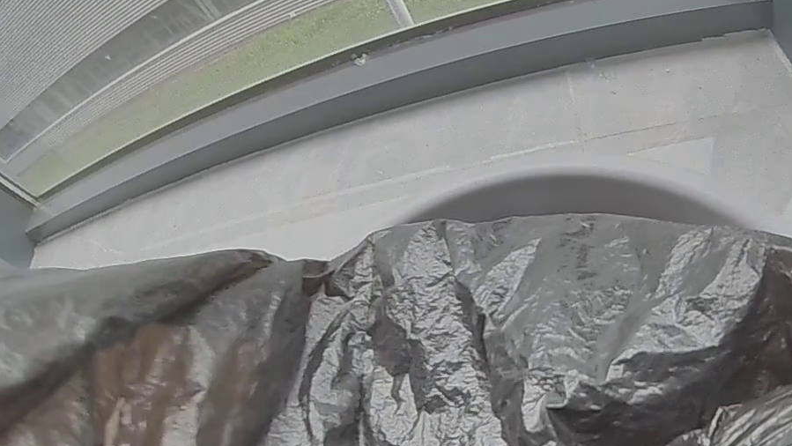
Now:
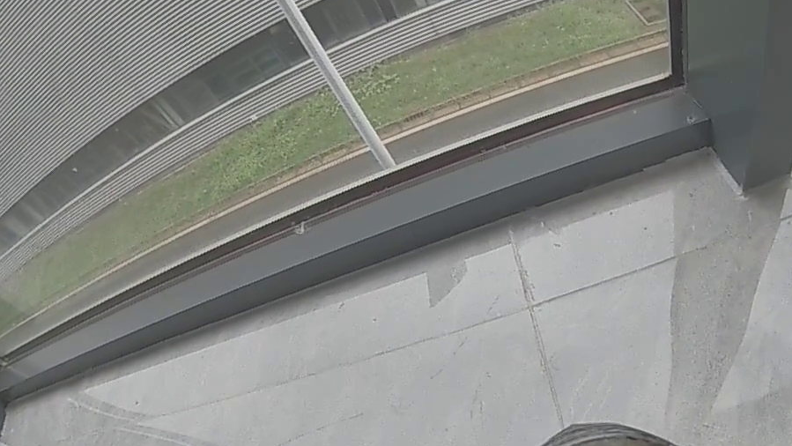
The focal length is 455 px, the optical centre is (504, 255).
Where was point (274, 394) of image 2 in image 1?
[316, 210]
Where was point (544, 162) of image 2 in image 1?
[609, 16]
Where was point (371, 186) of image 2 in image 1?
[432, 27]
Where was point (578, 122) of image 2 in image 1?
out of view
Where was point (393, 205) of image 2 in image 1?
[455, 43]
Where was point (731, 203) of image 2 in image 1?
[784, 78]
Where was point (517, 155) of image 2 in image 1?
[582, 9]
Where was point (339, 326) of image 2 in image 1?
[389, 150]
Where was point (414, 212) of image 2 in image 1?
[476, 49]
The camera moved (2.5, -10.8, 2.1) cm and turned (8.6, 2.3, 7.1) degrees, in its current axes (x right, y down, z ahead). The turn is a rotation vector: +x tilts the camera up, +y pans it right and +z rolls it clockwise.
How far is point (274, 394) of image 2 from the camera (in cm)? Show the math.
Match in image 1: (316, 210)
Lens distortion: too large to triangulate
Estimated depth ≈ 48.0 cm
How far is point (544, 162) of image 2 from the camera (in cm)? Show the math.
Match in image 1: (609, 16)
Lens distortion: too large to triangulate
Estimated depth ≈ 50.3 cm
